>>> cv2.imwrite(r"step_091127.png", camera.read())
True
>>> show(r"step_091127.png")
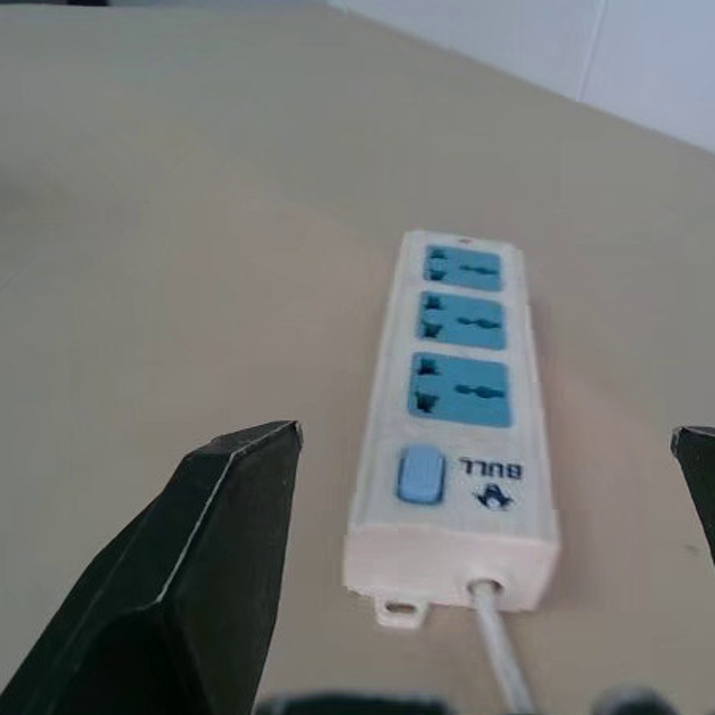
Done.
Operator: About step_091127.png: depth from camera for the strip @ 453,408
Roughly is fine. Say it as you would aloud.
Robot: Twenty centimetres
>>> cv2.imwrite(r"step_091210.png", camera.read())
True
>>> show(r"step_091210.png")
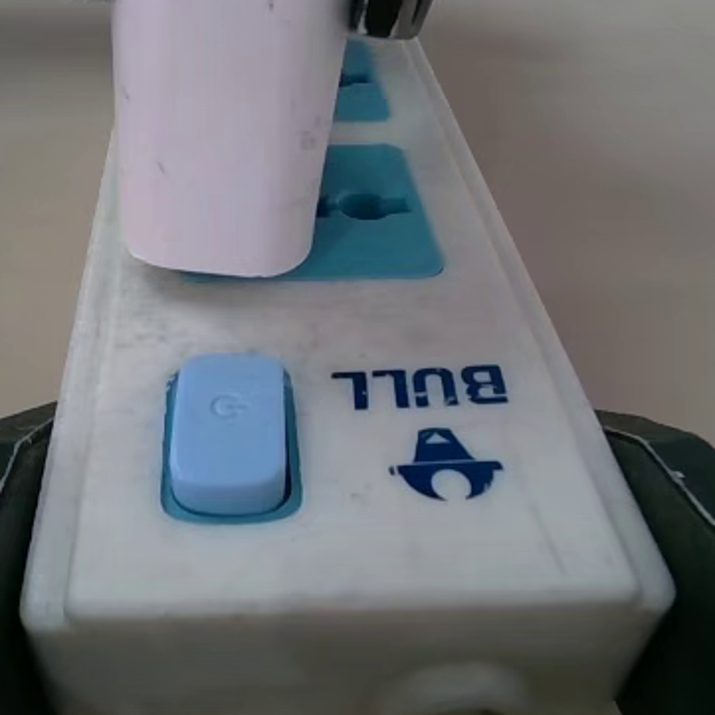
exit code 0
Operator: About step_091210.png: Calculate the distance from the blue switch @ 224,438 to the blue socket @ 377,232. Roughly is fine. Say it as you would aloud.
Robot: Four centimetres
